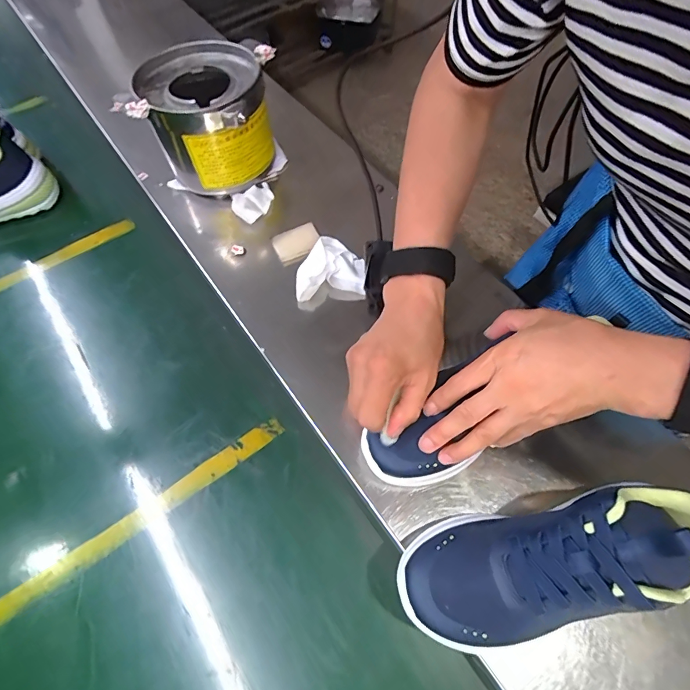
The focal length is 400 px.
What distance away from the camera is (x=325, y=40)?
1.705 m

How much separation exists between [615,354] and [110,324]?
1.614ft

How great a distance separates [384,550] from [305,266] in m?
0.291

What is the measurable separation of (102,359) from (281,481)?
23.6cm

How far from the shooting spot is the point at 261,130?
46.8cm

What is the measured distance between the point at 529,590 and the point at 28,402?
489mm

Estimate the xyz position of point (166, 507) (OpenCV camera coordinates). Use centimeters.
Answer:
(-16.3, 14.8, 36.4)

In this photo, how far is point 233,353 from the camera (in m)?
0.434

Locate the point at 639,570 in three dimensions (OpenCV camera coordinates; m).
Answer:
(0.175, 0.134, 0.237)

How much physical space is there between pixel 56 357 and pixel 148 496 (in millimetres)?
199

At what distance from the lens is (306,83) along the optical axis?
5.641 ft

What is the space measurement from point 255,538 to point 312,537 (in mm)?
50

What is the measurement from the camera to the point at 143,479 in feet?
1.230

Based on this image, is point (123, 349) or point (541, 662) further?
point (123, 349)

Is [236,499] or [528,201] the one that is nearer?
[236,499]

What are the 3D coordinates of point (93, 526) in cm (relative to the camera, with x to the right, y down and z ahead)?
(-22.7, 16.4, 36.0)

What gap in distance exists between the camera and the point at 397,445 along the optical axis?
32.0 centimetres

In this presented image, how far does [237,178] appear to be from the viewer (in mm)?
485

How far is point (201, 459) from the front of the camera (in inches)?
15.19

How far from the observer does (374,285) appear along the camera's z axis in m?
0.362

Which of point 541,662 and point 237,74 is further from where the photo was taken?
point 237,74

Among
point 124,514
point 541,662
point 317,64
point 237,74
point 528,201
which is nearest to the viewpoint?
point 541,662

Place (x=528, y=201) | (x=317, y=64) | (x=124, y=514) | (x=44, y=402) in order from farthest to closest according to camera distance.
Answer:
1. (x=317, y=64)
2. (x=528, y=201)
3. (x=44, y=402)
4. (x=124, y=514)
